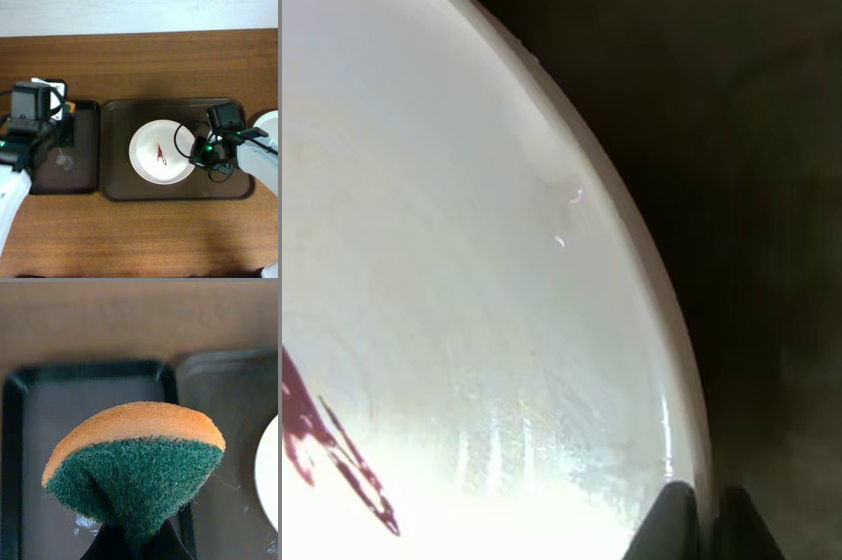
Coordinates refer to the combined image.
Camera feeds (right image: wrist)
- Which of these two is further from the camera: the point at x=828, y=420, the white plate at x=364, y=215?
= white plate at x=364, y=215
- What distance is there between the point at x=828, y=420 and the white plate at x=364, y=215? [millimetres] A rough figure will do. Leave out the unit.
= 84
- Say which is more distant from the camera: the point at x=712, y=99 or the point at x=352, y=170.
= point at x=352, y=170
